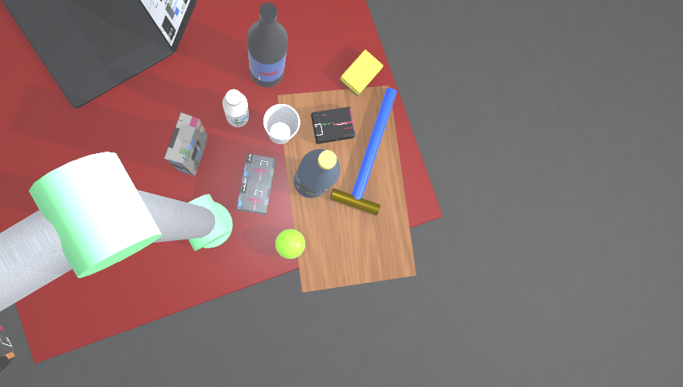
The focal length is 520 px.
<question>Distance of the bottle at 235,108 relative to the box at 333,125 in inches?</question>
<answer>about 9.0 inches</answer>
<question>what depth is the point at 222,280 at
(Unit: inches)</question>
<answer>about 43.3 inches</answer>
<question>Give me the range from the camera to the bottle at 235,108. (Unit: inches)</question>
<answer>about 39.9 inches</answer>
<question>distance from camera to the point at 334,114 in inches?</question>
<answer>about 45.0 inches</answer>
<question>Which is farther from the spot the photo was taken from, the box at 333,125 or the point at 627,53?</question>
<answer>the point at 627,53</answer>
<question>Along the viewing direction, how far away is the hammer at 367,162 in inches?</question>
<answer>about 45.1 inches</answer>
